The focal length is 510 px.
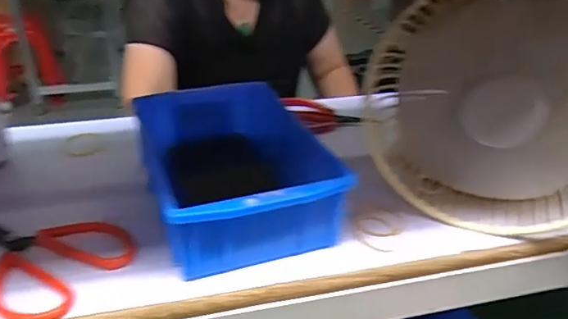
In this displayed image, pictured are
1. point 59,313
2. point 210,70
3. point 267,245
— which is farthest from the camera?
point 210,70

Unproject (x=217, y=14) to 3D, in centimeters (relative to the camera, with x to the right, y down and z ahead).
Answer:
(-12.0, -26.2, 92.4)

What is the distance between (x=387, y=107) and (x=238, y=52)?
2.004 ft

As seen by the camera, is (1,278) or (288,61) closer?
(1,278)

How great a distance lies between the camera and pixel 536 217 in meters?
0.400

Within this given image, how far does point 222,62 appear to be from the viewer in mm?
960

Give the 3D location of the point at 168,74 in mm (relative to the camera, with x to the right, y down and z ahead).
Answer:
(-188, -138, 828)

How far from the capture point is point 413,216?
42.6cm

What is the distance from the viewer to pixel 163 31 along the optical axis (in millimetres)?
885

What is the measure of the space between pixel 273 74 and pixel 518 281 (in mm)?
708

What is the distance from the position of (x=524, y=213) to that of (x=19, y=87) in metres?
2.734

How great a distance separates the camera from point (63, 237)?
380mm

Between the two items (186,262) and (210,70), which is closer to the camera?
(186,262)

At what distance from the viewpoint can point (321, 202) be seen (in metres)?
0.357

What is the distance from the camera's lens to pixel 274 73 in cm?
103.4

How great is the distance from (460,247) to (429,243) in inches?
0.92

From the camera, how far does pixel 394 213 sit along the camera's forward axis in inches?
17.02

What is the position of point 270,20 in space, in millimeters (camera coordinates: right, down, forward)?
(-27, -267, 983)

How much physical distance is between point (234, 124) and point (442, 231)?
21.3cm

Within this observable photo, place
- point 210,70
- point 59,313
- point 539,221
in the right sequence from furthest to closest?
point 210,70, point 539,221, point 59,313

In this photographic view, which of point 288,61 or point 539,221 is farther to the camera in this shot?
point 288,61

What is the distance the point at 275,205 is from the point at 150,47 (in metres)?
0.566

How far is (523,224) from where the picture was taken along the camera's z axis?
1.306 ft
